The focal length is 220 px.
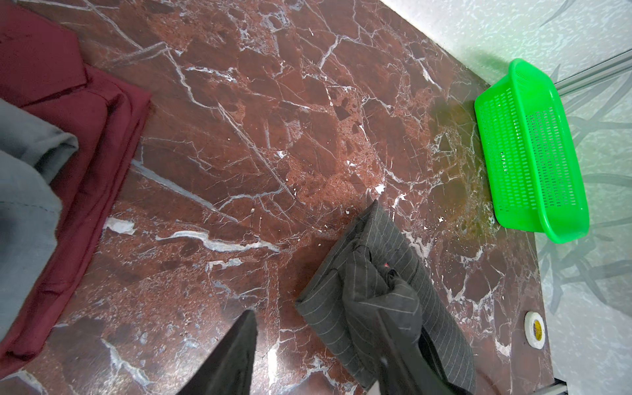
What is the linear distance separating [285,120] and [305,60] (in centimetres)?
10.5

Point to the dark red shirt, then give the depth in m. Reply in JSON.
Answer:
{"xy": [95, 143], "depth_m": 0.188}

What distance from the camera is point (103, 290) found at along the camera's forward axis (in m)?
0.194

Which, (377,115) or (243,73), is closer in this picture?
(243,73)

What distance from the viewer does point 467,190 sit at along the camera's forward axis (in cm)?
48.5

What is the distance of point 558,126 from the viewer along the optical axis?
571 mm

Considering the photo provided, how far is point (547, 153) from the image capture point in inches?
23.05

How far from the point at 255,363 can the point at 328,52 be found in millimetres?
417

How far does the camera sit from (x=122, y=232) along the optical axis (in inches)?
8.14

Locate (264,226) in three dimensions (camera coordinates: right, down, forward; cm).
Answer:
(-6.1, 3.3, 26.8)

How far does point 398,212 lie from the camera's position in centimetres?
37.7

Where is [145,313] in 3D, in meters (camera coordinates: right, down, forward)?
(-0.157, 0.101, 0.205)

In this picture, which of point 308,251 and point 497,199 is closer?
point 308,251

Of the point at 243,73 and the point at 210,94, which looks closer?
the point at 210,94

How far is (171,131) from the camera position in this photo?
0.782ft

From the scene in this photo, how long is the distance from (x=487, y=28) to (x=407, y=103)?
12.33 inches

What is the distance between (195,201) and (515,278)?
0.688 meters

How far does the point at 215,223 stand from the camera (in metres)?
0.244
